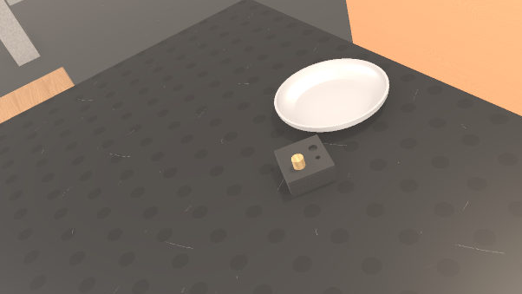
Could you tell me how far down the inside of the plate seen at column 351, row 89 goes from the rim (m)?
0.020 meters.
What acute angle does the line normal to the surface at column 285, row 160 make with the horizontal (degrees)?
90°.
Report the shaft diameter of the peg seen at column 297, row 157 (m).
0.015 meters.
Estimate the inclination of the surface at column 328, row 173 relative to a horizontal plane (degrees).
90°.
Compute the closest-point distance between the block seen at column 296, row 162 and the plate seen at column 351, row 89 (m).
0.015 meters.
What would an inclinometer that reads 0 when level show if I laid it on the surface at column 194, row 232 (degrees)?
0°.
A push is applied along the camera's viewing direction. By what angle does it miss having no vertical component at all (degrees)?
38°.
